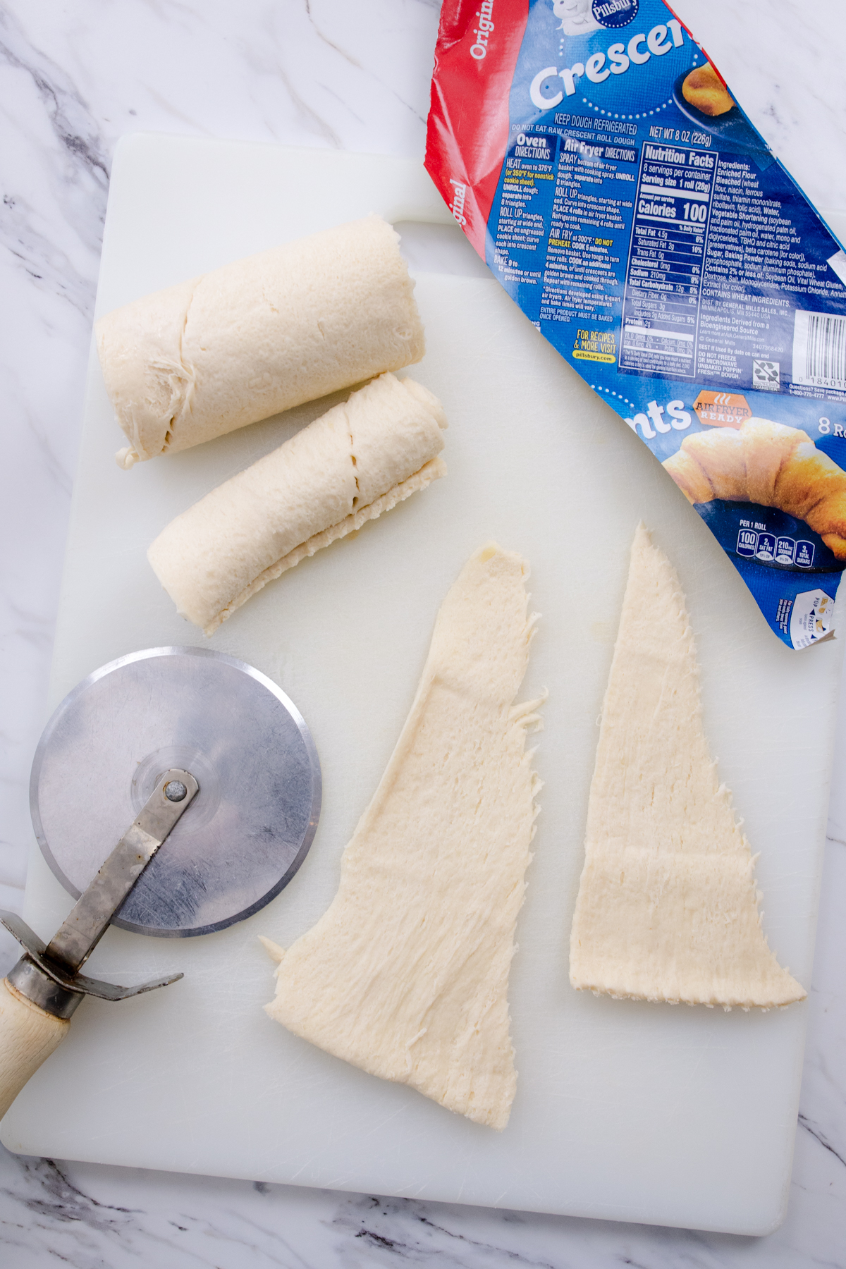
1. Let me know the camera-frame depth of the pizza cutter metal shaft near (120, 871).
About 33.4 centimetres from the camera.
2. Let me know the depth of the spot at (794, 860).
About 38.2 centimetres from the camera.
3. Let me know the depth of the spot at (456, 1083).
About 36.4 centimetres from the camera.
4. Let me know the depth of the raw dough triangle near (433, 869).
About 36.7 centimetres from the camera.
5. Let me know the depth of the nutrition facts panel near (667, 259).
About 37.0 centimetres from the camera.
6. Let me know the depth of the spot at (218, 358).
About 33.9 centimetres from the camera.
